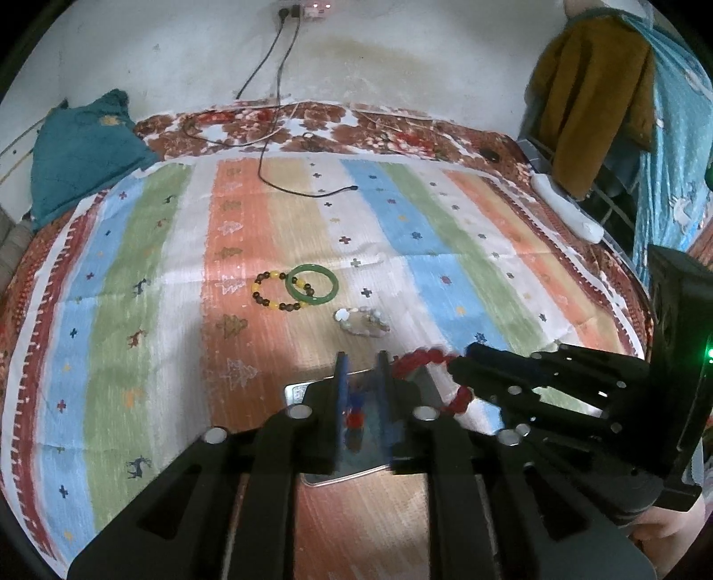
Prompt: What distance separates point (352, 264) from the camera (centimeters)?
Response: 42.1 centimeters.

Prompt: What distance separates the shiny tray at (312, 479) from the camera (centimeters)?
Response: 17.3 centimeters.

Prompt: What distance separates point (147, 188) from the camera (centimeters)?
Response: 43.6 centimeters.

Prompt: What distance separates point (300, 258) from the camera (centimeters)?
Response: 41.0 centimeters.

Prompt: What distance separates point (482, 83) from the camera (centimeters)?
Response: 86.5 centimeters.

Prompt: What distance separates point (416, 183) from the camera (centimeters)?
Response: 67.7 centimeters.

